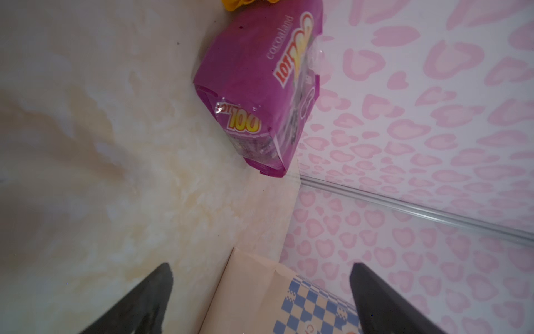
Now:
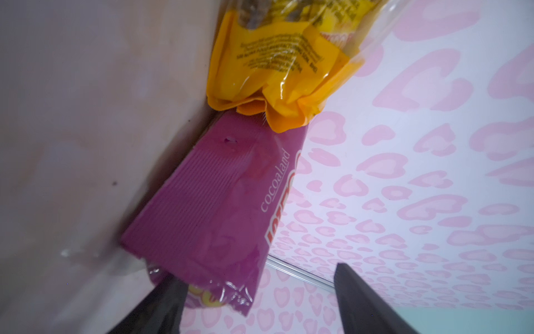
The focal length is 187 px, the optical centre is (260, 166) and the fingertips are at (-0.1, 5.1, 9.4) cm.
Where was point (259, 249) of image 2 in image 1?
[269, 85]
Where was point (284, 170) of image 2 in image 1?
[287, 29]
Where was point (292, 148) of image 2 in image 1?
[293, 11]
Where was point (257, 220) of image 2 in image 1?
[264, 64]
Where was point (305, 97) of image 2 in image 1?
out of view
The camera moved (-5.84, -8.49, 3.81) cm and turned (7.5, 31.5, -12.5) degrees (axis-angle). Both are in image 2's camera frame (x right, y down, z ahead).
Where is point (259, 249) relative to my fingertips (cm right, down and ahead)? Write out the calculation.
Same point in image 1: (269, 85)
Lens distortion: small
Without the rotation = (269, 85) rotated by (-7.5, -31.5, 12.5) degrees = (178, 98)
Shift in y = 98 - 249 = -151 px
Pixels from centre = 98 - 166 = -68 px
Depth = (focal length · move down - pixels from centre · move ahead) / shift = (187 · (-8.49) - (-68) · 3.81) / (-151) = (-1587.63 - (-259.08)) / (-151) = -1328.55 / (-151) = 8.8 cm
Right of the camera ≈ 0.0 cm
Down from the camera ≈ 3.7 cm
Offset = (right, down, depth) - fingertips = (0.0, 3.7, 8.8) - (-0.1, 5.1, 9.4) = (0.1, -1.4, -0.6) cm
Between the fingers? maybe
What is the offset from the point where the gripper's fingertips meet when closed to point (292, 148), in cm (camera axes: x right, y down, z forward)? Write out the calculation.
Same point in image 1: (293, 11)
Lens distortion: small, but non-square pixels can throw off triangulation
Depth ≈ 12.4 cm
Right of the camera = (x - centre x) · depth / focal length = (292 - 260) · 12.4 / 187 = 2.1 cm
Down from the camera = (y - centre y) · depth / focal length = (148 - 166) · 12.4 / 187 = -1.2 cm
Offset = (right, down, depth) - fingertips = (2.1, -1.2, 12.4) - (-0.1, 5.1, 9.4) = (2.2, -6.3, 3.0) cm
Between the fingers? no
